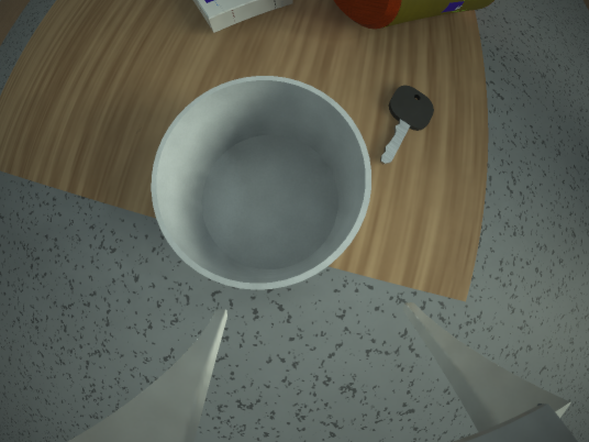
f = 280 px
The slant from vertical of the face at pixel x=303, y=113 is 1 deg.
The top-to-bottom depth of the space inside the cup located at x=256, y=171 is 4.7 cm.
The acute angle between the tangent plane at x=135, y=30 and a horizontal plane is 0 deg.
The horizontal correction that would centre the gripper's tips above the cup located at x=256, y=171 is 5.4 cm.
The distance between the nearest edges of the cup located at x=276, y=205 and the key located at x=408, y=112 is 2.6 cm.
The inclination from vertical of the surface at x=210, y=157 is 3 deg.
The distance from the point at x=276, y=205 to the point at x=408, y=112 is 9.0 cm.
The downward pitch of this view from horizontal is 84 deg.
